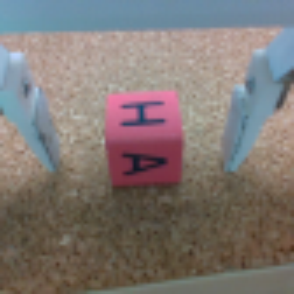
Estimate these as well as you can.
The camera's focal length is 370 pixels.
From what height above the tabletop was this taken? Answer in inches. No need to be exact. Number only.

6

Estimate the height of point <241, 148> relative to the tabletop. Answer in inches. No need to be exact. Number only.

1

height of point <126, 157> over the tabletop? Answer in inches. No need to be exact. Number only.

1

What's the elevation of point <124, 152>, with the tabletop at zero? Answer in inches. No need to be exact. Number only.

1

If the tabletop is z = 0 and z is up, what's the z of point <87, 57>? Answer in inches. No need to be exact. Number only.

0

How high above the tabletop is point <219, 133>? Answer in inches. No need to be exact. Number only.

0

